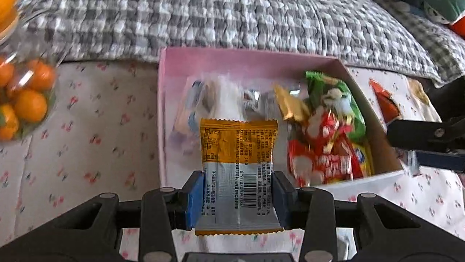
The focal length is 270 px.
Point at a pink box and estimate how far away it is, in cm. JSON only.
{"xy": [181, 60], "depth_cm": 32.9}
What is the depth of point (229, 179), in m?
0.148
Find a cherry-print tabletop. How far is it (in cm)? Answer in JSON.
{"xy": [93, 144], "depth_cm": 26.3}
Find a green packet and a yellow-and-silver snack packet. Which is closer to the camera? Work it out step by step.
Green packet: pixel (335, 96), depth ≈ 31.1 cm
Yellow-and-silver snack packet: pixel (238, 170), depth ≈ 15.0 cm
Comparison: 15.0 < 31.1
Closer: yellow-and-silver snack packet
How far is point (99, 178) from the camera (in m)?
0.240
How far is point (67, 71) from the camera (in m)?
0.315
